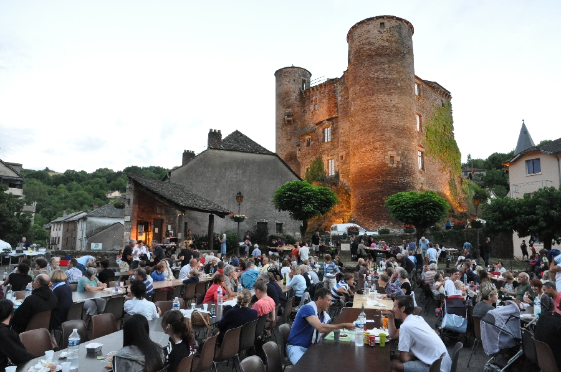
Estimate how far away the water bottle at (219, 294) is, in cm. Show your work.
Edge pixels: (219, 285), (219, 304)
True size ≈ 34.0 cm
Size in the image = 304 - 285 = 19 px
Focal length ≈ 410 px
Distance from the camera = focal length * true size / size in the image = 410 * 34.0 / 19 = 733.7 cm
